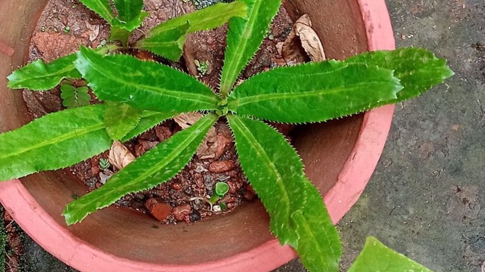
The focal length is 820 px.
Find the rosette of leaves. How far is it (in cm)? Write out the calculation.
Location: (185, 92)
Endpoints: (10, 85), (451, 74)
Size in pixels = √((451 - 10)² + (85 - 74)²) = 441 px
Physical size ≈ 26.9 cm
Distance from the camera = focal length × physical size / size in pixels = 820 × 26.9 / 441 = 50.0 cm
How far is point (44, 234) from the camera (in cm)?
51.0
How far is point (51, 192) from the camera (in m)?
0.536
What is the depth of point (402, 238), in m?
0.663
